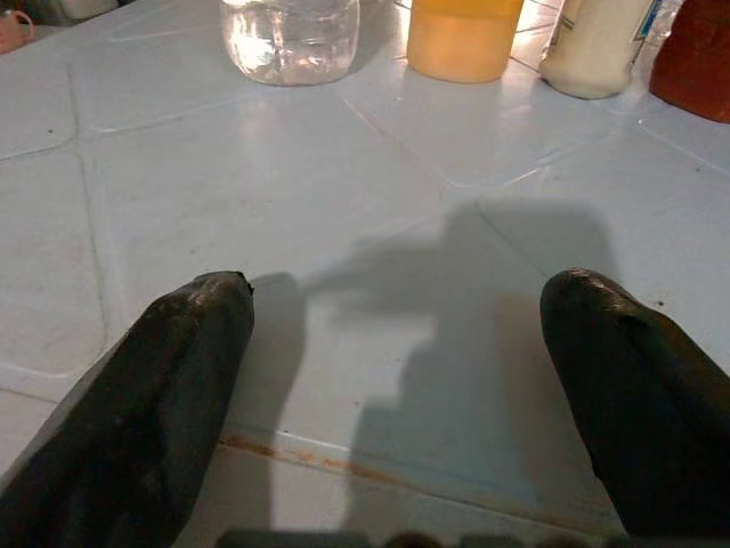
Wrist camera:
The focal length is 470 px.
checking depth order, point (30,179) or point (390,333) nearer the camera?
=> point (390,333)
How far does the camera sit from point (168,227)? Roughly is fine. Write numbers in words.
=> five inches
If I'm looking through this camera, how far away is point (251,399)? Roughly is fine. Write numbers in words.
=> four inches
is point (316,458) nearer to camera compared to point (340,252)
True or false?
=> true
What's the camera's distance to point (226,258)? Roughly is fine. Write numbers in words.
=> five inches
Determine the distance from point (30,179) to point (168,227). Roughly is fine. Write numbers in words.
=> two inches
